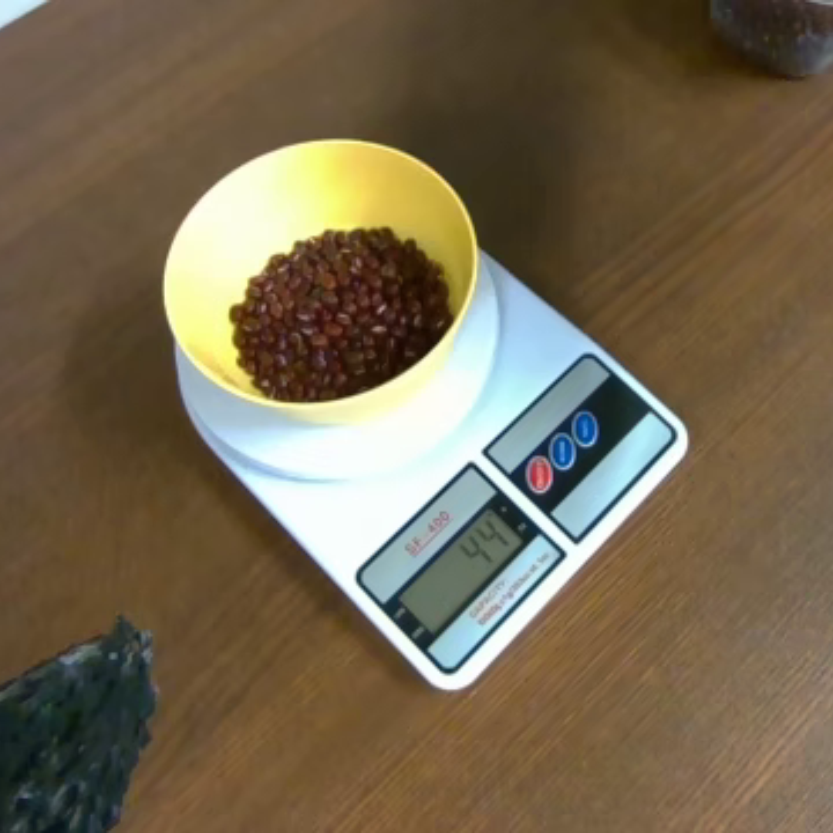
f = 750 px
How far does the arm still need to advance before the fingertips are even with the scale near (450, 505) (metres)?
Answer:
About 0.194 m, forward only.
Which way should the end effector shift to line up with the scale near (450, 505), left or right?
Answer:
The scale near (450, 505)? left.
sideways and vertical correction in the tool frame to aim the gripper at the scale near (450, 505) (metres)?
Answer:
The in-plane displacement from the gripper axis to the scale near (450, 505) amounts to 0.025 m left and 0.098 m down.
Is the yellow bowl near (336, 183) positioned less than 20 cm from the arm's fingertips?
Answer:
No
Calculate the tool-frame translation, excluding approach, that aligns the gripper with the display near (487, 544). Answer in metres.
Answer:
It's 0.009 m left and 0.110 m down in the gripper's frame.
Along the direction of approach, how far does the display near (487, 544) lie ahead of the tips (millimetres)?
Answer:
184 mm forward.
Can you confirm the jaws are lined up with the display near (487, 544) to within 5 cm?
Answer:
No
